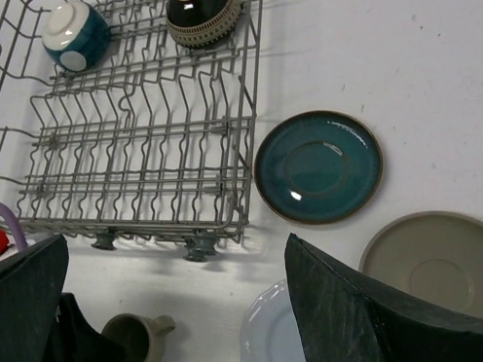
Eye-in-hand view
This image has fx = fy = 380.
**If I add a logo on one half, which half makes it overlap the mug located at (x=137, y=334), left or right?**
Left

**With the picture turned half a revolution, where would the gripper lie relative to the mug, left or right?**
Left

